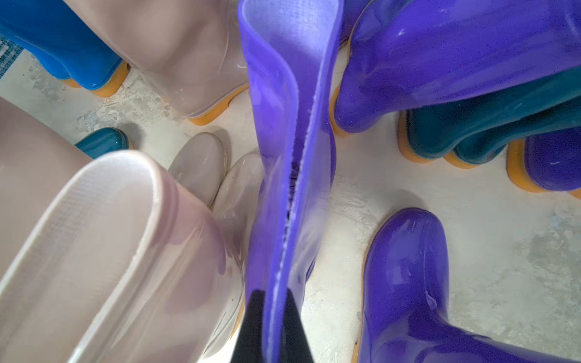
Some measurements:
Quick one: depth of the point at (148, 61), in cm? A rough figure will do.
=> 24
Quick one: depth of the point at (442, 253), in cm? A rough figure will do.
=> 31
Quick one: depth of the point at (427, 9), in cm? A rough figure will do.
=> 21
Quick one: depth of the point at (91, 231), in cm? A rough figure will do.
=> 10
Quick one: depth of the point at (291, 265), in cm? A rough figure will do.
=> 8
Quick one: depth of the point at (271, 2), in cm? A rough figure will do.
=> 11
